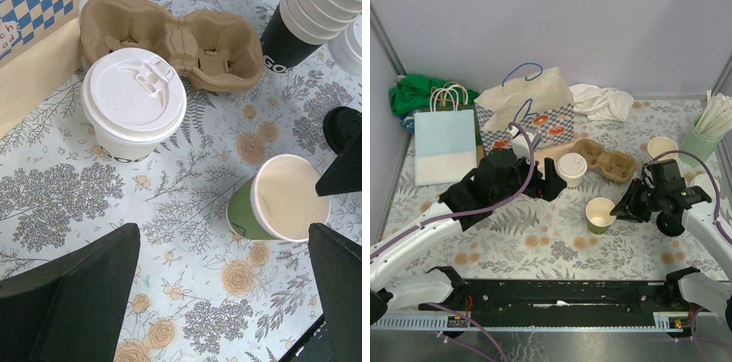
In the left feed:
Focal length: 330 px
Of point (29, 284) and the green paper cup at (281, 198), which is a longer way from the camera?
=> green paper cup at (281, 198)
Tell me how far it is between point (29, 284) and the green paper cup at (281, 198). Use centimetres.
=> 30.9
What is the direct line distance between point (300, 322) and point (17, 255) (centimetres)?
=> 33.0
Which is nearest the camera out of point (160, 62) and point (17, 255)?
=> point (160, 62)
what is distance of point (206, 246) to the camera
Use centimetres.
=> 38.8
How far is point (186, 233) away from point (77, 283) (centimetres)?
=> 29.9
How much distance separates the camera from point (186, 233) (centimetres)?
=> 38.6
